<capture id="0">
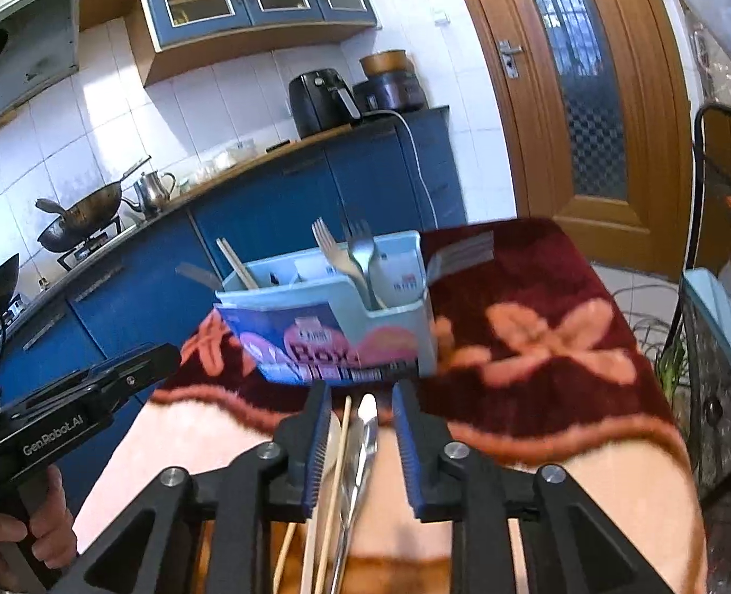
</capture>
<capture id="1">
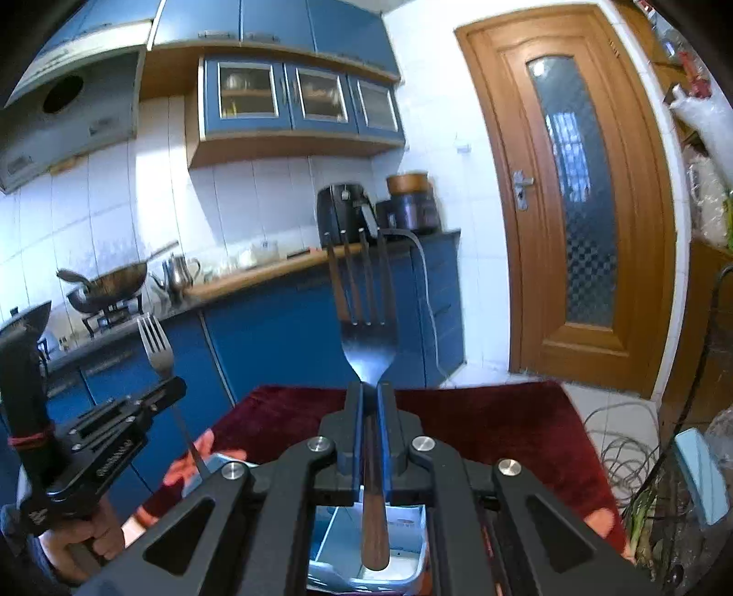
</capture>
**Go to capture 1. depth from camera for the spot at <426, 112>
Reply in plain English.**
In camera coordinates, the spot at <426, 112> has a depth of 1197 mm.

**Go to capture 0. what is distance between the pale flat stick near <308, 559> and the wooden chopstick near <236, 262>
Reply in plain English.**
Measured in 3D, the distance from the pale flat stick near <308, 559> to the wooden chopstick near <236, 262> is 281 mm.

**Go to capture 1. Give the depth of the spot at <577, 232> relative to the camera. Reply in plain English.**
The distance from the camera to the spot at <577, 232> is 934 mm.

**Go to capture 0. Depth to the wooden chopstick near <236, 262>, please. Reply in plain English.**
Along the camera's viewing axis, the wooden chopstick near <236, 262> is 321 mm out.

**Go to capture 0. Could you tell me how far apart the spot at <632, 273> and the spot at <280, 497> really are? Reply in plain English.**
Measured in 3D, the distance from the spot at <632, 273> to the spot at <280, 497> is 1620 mm.

